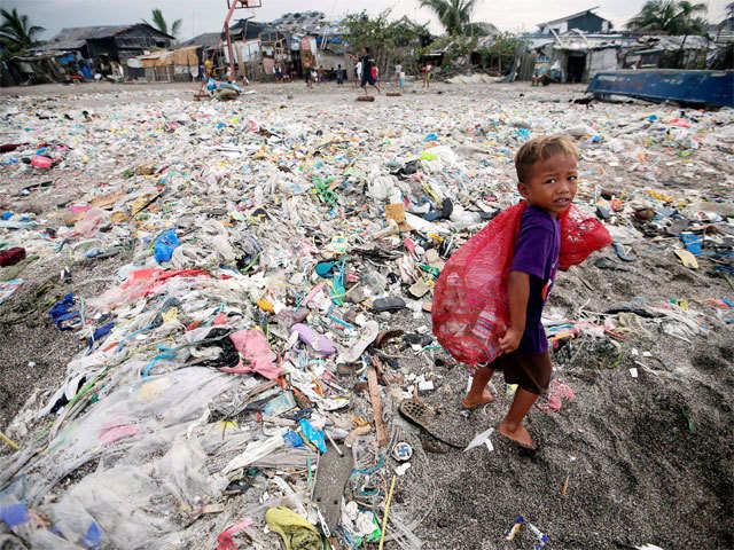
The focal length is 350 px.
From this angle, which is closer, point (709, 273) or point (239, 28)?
point (709, 273)

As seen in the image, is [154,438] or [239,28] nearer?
[154,438]

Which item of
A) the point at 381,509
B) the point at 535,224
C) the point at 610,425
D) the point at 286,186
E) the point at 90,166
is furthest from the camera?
the point at 90,166

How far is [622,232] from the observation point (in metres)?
4.34

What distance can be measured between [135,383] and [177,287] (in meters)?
1.05

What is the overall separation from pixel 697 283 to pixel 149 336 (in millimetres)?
4793

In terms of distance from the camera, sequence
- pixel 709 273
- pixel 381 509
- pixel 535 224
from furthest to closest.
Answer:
pixel 709 273 → pixel 381 509 → pixel 535 224

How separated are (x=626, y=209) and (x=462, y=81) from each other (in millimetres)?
20686

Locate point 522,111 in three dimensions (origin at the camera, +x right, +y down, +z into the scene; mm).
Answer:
(4994, -5252, 11125)

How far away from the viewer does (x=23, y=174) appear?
6422mm

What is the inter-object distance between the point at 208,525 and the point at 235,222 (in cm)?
326

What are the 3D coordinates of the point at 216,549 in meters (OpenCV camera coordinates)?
(-0.64, 1.16, 1.46)

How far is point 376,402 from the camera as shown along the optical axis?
2.24m

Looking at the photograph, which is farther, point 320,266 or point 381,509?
point 320,266

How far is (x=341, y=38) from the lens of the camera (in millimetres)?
24297

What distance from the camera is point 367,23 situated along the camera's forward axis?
23.2 metres

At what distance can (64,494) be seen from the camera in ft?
5.05

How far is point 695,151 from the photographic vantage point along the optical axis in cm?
691

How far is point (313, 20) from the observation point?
28219 millimetres

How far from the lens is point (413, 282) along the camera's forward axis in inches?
139

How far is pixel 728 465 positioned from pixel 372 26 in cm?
2761

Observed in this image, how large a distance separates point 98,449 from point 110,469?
15 centimetres

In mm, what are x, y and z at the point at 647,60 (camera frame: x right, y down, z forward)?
(15528, -11908, 19172)
